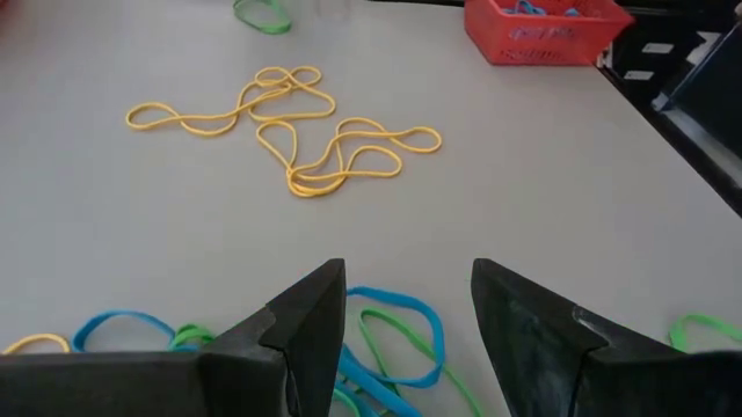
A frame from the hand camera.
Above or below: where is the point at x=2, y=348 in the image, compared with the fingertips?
The point at x=2, y=348 appears below the fingertips in the image.

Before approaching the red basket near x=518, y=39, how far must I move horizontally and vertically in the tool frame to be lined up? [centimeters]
Move the gripper 13.4 cm right and 9.0 cm up.

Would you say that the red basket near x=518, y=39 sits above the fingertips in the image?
Yes.

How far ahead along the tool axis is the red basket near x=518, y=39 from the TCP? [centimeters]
31.6 cm or so.

